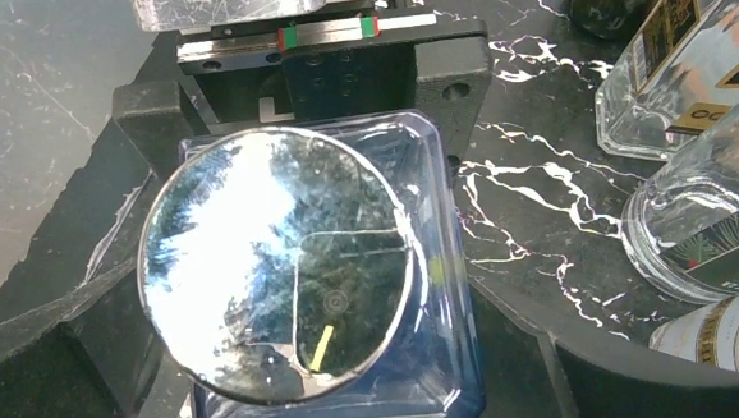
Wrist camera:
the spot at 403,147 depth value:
11 cm.
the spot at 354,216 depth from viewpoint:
8 cm.
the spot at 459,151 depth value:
19 cm.
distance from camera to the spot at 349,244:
8 cm.
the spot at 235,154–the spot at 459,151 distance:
12 cm.
